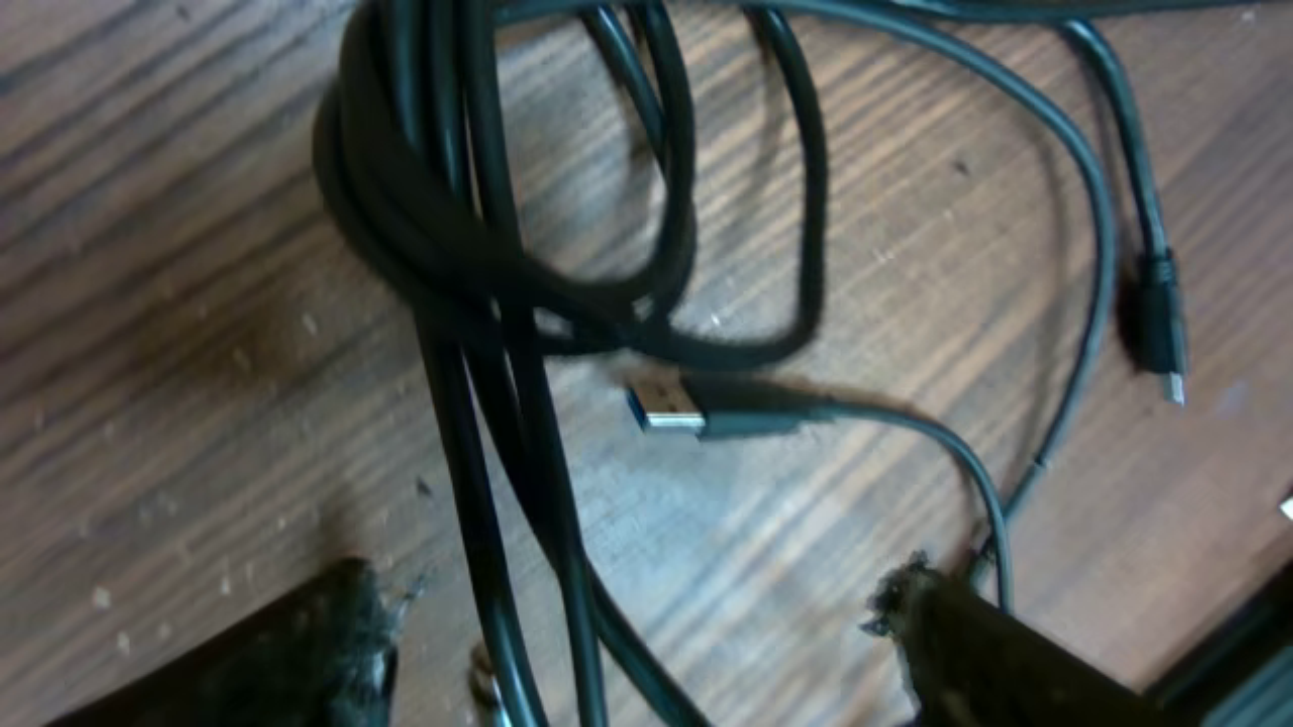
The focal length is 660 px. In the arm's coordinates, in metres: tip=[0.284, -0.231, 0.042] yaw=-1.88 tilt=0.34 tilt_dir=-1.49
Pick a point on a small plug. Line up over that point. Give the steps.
Small plug: pixel (1164, 354)
Going straight down, the gripper lands at: (569, 446)
Error right in the picture: about 0.167 m
Error up in the picture: about 0.008 m
Picture right, in the arm's axes = (cos(yaw), sin(yaw)) = (cos(-1.88), sin(-1.88)) = (-0.304, -0.953)
Picture up, in the arm's axes = (-sin(yaw), cos(yaw)) = (0.953, -0.304)
Move = error right * picture right + error up * picture up = 0.167 * (-0.304, -0.953) + 0.008 * (0.953, -0.304) = (-0.043, -0.162) m
Target = tip + move = (0.284, -0.231) + (-0.043, -0.162) = (0.241, -0.393) m
Length of the move = sqrt((-0.043)^2 + (-0.162)^2) = 0.168 m
Lined up before the move (within 0.02 m)? 0.168 >= 0.02, so no
